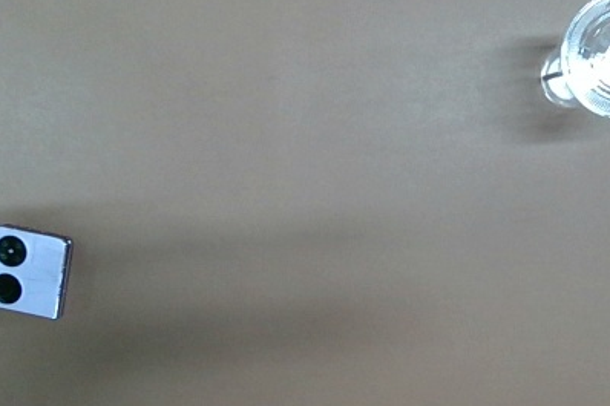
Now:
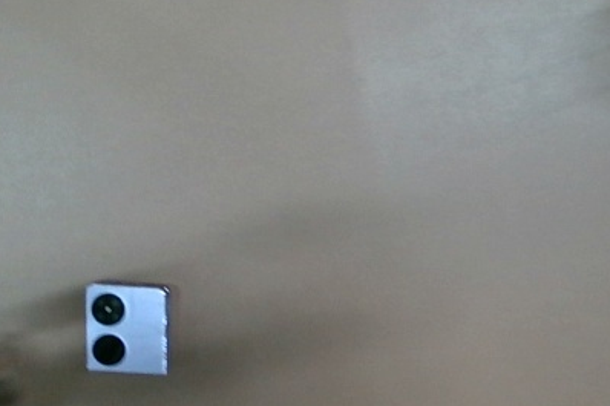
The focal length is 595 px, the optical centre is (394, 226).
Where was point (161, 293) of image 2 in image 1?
[63, 243]
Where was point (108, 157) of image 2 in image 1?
[33, 111]
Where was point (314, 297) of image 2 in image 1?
[204, 269]
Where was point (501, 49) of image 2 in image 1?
[404, 70]
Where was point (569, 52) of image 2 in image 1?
[465, 82]
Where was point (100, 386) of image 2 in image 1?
out of view
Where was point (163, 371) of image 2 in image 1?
[54, 315]
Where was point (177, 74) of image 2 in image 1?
[107, 46]
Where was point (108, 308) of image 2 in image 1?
[11, 250]
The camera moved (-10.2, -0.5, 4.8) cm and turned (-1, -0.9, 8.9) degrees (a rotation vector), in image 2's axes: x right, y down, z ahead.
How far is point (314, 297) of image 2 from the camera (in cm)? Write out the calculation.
In image 1: (204, 269)
Lens distortion: small
Without the rotation = (204, 269) rotated by (1, 0.9, -8.9) degrees = (223, 286)
Disparity in x = 223 - 314 = -91 px
Pixels from centre = 223 - 394 = -171 px
Depth = (focal length · move right - pixels from centre · move ahead) / disparity = (595 · (-10.2) - (-171) · 4.8) / (-91) = (-6069 - (-820.8)) / (-91) = -5248.2 / (-91) = 57.7 cm
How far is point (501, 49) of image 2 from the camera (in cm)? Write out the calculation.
In image 1: (404, 70)
Lens distortion: small
Without the rotation = (404, 70) rotated by (1, 0.9, -8.9) degrees = (388, 58)
Disparity in x = 388 - 501 = -113 px
Pixels from centre = 388 - 394 = -6 px
Depth = (focal length · move right - pixels from centre · move ahead) / disparity = (595 · (-10.2) - (-6) · 4.8) / (-113) = (-6069 - (-28.8)) / (-113) = -6040.2 / (-113) = 53.5 cm
